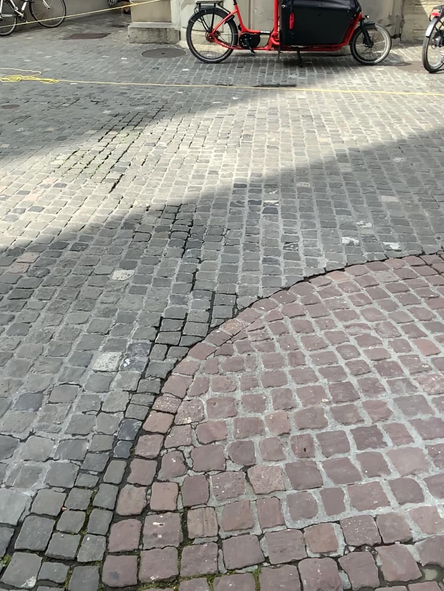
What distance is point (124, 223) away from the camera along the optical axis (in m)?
3.29

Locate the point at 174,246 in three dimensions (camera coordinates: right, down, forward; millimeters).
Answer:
(-265, -276, 3042)

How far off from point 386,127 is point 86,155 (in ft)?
8.89

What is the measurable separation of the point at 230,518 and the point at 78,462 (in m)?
0.54

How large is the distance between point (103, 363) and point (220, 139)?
9.67 ft

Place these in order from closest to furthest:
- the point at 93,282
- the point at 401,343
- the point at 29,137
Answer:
the point at 401,343, the point at 93,282, the point at 29,137

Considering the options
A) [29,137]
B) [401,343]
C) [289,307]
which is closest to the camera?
[401,343]

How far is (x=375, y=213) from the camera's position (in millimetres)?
3396

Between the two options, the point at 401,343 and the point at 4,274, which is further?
the point at 4,274

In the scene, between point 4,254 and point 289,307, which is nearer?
point 289,307

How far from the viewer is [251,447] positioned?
1813 mm

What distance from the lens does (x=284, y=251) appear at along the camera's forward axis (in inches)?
118

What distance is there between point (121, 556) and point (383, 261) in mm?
2027

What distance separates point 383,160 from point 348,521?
10.7 ft

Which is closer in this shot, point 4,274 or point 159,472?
point 159,472

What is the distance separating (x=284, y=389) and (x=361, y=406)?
0.93 ft

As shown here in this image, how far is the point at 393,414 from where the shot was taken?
6.26 ft

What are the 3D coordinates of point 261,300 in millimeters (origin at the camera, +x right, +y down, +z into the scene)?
(189, 22, 2583)

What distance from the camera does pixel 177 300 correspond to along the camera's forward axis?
259 cm

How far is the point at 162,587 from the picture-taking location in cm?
143

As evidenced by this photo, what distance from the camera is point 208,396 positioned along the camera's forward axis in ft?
6.65

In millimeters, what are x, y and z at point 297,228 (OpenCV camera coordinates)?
(447, -397, 3220)

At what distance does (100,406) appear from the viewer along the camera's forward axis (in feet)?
6.54
